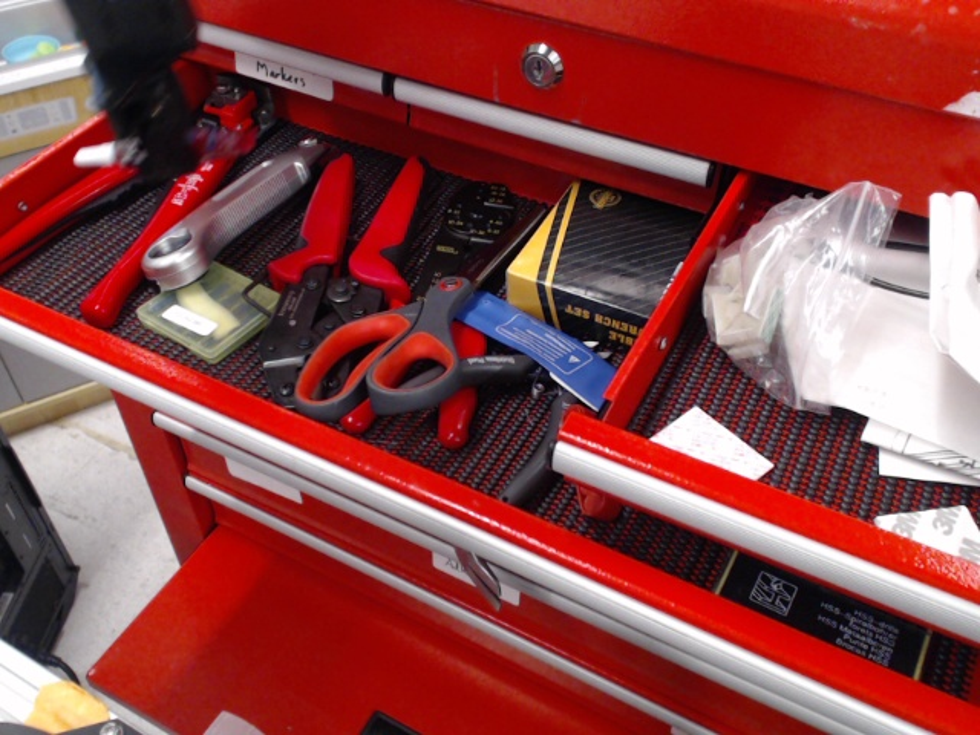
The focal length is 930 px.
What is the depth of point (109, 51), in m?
0.392
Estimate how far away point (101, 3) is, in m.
0.377
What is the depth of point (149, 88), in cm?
40.3
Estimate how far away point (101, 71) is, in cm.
38.8
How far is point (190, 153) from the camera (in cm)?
43.0
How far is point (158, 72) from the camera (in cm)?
42.7
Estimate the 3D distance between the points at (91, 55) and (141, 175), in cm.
5.7
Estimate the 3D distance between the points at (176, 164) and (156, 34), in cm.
6.4
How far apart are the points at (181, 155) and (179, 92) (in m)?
0.034
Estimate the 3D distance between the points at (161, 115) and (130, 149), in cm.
2.8
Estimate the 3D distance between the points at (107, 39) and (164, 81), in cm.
4.4
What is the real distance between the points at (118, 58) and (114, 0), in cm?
2.5
